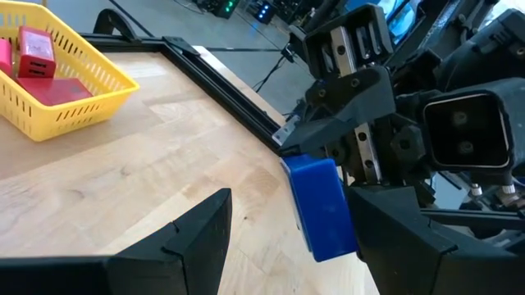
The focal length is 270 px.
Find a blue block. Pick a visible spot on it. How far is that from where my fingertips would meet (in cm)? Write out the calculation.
Where the fingertips would meet: pixel (289, 196), depth ~ 11.0 cm
Blue block: pixel (325, 225), depth ~ 9.2 cm
Forward = object depth - fingertip depth = 9.2 - 11.0 = -1.8 cm
Right of the fingertips ~ 1.1 cm
Down from the fingertips ~ 0.7 cm
Distance = sqrt(forward**2 + right**2 + down**2) = sqrt((-1.8)**2 + 1.1**2 + 0.7**2) = 2.2 cm
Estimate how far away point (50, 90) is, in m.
0.263
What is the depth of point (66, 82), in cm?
28.1
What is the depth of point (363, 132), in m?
0.181
